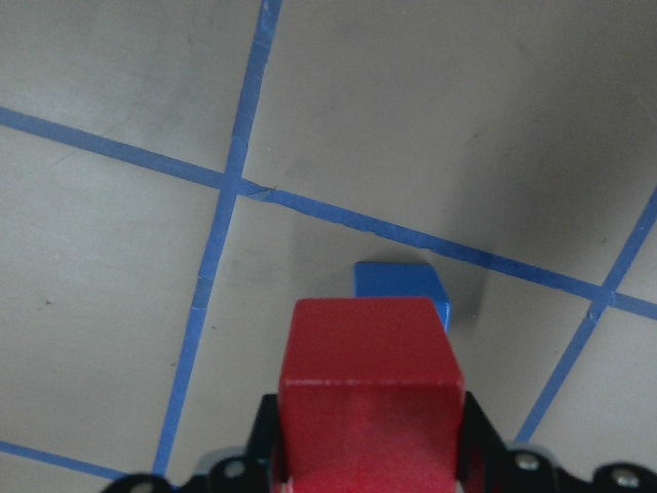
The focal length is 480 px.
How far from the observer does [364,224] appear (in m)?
0.280

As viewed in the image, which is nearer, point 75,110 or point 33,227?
point 75,110

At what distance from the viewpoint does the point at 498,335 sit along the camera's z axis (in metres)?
0.304

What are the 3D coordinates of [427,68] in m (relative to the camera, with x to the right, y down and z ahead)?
(0.051, -0.093, 0.250)

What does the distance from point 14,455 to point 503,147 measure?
0.395 m

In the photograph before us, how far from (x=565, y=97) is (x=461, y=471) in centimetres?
20.4

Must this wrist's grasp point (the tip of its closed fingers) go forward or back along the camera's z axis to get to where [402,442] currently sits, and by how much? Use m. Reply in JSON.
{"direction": "back", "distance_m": 0.029}

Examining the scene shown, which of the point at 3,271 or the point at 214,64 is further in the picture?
the point at 3,271

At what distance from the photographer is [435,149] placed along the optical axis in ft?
0.867

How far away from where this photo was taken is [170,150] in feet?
0.875

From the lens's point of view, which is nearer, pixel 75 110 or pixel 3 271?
pixel 75 110

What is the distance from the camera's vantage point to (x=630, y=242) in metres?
0.281

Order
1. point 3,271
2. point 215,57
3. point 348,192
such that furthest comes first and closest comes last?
point 3,271 → point 348,192 → point 215,57

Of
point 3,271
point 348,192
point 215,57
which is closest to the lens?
point 215,57

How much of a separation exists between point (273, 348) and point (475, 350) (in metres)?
0.131

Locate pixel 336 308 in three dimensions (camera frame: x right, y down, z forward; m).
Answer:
(0.002, 0.022, 0.166)

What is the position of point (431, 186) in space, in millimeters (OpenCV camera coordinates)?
(57, -34, 271)

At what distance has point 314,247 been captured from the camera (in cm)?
28.5

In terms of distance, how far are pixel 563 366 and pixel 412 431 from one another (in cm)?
22.4

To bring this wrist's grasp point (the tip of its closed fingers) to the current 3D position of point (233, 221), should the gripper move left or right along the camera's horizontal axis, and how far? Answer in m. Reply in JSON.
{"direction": "left", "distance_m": 0.069}

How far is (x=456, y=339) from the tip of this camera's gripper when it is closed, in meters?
0.161

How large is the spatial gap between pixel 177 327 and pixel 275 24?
0.623 feet

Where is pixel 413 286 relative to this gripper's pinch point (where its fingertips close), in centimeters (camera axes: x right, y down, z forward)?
(3.3, -3.6, 9.9)

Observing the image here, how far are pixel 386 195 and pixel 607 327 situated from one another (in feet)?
0.543

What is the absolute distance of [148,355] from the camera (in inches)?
12.36

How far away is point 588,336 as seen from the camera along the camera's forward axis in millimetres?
303

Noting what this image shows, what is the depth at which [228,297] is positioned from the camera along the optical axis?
0.298m
